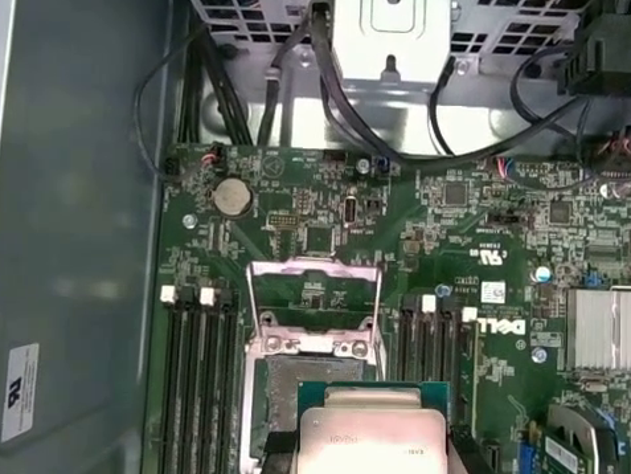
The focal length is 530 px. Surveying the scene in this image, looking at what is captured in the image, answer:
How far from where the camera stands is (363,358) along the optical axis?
0.908ft

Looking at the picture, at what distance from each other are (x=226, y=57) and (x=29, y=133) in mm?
167

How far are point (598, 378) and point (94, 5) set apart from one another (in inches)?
11.85

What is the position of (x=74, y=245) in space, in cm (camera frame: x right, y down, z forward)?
(-9.5, 0.3, 21.2)

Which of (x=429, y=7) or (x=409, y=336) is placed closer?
(x=429, y=7)

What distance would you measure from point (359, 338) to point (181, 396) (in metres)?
0.099

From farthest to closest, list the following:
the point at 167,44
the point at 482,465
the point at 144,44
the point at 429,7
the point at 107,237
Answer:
the point at 167,44
the point at 144,44
the point at 107,237
the point at 429,7
the point at 482,465

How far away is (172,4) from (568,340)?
0.940 ft

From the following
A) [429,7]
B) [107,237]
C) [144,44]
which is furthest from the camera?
[144,44]

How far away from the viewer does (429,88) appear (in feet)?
0.713

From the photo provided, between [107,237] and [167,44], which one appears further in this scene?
[167,44]

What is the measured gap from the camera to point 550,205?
0.284 meters

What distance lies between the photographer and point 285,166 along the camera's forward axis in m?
0.295

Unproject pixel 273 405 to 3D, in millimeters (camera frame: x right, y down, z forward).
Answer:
(-22, 90, 280)

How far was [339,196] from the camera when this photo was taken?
0.956 ft

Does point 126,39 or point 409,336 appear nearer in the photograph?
point 126,39

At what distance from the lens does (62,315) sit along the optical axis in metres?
0.206

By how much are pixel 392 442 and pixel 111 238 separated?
6.33 inches

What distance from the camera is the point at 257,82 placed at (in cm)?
31.8

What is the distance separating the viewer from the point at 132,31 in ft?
0.829

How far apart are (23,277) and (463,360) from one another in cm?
20.8

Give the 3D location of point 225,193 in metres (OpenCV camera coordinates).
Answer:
(-0.049, -0.023, 0.289)

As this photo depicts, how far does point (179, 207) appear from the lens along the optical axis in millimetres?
296
